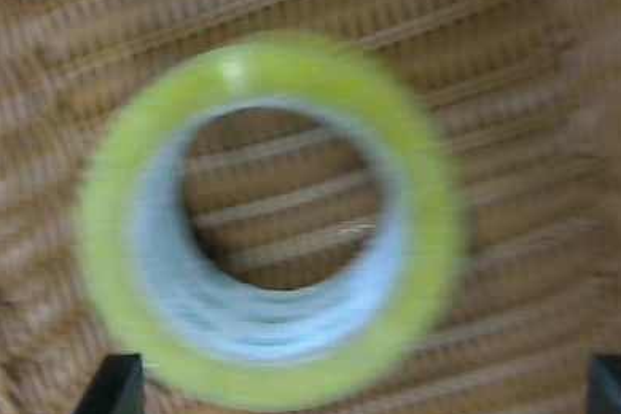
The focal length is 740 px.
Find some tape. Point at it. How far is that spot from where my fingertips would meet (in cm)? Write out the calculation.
Where the fingertips would meet: at (360, 372), depth ≈ 16.0 cm
Tape: at (241, 344), depth ≈ 24.6 cm
Ahead = object depth − fingertip depth = 24.6 − 16.0 = 8.6 cm
Right of the fingertips ≈ -3.3 cm
Down from the fingertips ≈ 2.1 cm
Total distance = √(ahead² + right² + down²) = √(8.6² + (-3.3)² + 2.1²) = 9.4 cm
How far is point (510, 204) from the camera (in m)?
0.276
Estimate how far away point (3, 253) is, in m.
0.239
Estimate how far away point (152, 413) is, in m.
0.294
